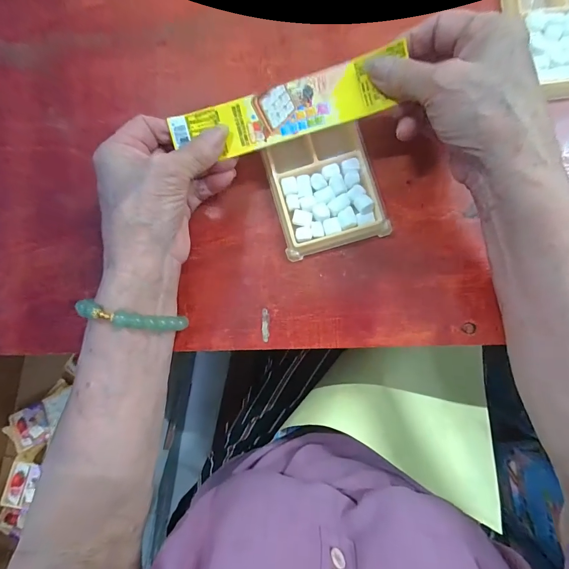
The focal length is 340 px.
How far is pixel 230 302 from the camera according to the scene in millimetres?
264

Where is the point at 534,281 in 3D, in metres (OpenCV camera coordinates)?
(0.140, -0.002, 0.190)

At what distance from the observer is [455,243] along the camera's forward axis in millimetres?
255

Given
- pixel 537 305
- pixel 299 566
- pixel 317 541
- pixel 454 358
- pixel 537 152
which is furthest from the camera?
pixel 454 358

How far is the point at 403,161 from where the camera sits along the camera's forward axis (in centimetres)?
26.0

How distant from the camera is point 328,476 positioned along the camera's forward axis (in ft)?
1.044

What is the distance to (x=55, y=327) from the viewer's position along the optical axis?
0.292m

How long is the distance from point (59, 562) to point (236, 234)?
0.789ft

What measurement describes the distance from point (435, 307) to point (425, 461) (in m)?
0.176

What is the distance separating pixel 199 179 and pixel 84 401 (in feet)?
0.559

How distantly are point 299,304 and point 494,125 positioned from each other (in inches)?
6.40

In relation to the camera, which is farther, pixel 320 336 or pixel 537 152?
pixel 320 336

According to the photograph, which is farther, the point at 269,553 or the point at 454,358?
the point at 454,358

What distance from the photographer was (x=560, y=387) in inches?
7.71

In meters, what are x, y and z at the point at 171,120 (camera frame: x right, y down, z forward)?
(-0.080, -0.116, 0.239)

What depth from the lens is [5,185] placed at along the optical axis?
29.4 cm

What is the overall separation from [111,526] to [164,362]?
0.109 metres

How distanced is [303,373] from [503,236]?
0.293 metres

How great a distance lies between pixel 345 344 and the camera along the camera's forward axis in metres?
0.255

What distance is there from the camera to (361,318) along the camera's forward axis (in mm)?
255

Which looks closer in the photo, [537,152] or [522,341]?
[537,152]

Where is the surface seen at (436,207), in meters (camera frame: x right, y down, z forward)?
(0.115, -0.058, 0.257)

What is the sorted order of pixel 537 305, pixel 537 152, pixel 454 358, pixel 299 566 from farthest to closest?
pixel 454 358, pixel 299 566, pixel 537 305, pixel 537 152
